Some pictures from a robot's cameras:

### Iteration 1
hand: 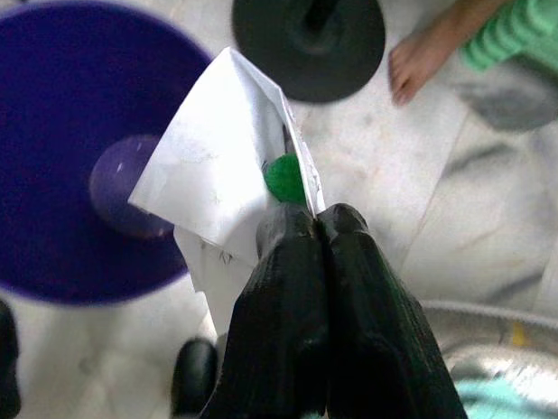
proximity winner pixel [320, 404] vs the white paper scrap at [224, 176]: pixel [320, 404]

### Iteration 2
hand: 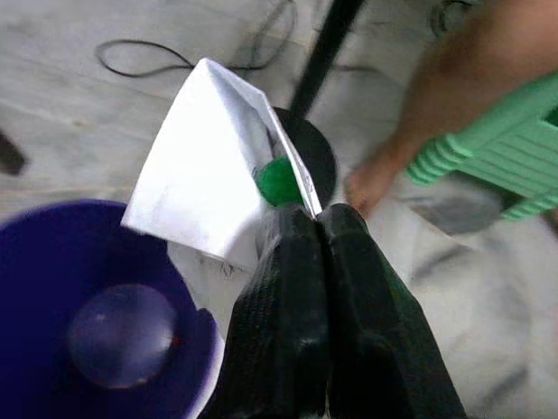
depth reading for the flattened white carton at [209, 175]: 11.6 centimeters
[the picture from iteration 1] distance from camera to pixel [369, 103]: 71.1 centimeters
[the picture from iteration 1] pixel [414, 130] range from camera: 73.3 centimeters
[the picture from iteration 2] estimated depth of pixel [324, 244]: 7.5 centimeters
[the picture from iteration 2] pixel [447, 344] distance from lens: 79.0 centimeters
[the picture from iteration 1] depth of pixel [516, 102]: 79.3 centimeters
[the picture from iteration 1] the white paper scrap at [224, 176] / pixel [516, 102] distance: 89.3 centimeters
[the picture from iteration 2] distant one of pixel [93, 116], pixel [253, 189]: pixel [93, 116]
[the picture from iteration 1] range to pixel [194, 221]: 11.8 centimeters
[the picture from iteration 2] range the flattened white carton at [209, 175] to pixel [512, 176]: 82.0 centimeters
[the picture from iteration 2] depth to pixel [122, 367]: 59.7 centimeters
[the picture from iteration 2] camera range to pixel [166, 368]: 59.1 centimeters
